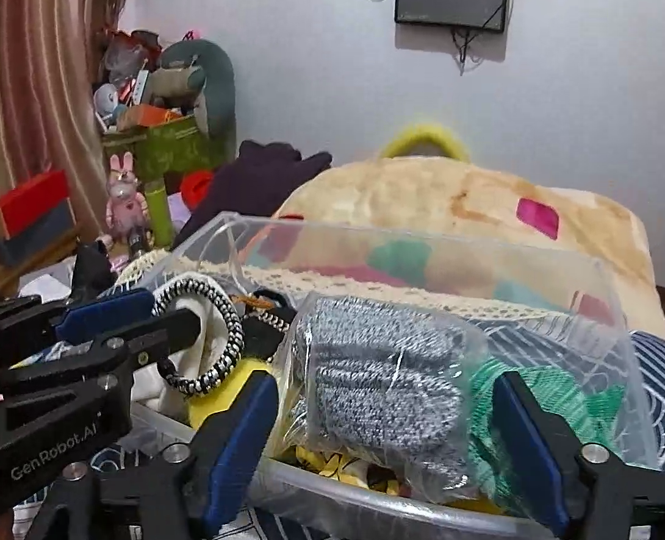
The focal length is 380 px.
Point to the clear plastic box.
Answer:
(556,277)

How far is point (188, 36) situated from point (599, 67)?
1806 millimetres

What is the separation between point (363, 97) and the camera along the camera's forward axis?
1.409m

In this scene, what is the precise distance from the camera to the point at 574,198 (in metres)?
0.641

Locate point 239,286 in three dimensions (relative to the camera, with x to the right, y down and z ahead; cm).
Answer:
(-6.9, 1.1, 27.3)

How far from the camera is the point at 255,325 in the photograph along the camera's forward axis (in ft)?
0.685

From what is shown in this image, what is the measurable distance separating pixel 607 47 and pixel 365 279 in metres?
1.392

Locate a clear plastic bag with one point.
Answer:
[381,375]

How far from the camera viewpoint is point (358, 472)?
0.373 feet

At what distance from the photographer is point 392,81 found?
4.362ft

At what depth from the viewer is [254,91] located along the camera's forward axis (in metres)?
1.570

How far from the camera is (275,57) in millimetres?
1450

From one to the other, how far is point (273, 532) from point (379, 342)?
0.367ft

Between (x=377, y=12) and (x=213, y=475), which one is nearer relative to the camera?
(x=213, y=475)

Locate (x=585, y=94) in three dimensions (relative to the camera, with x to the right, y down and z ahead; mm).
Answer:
(887, -660, 1033)

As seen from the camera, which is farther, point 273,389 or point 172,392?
point 172,392

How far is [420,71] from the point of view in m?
1.266

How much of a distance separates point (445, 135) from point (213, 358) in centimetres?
138.9

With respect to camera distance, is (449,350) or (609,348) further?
(609,348)
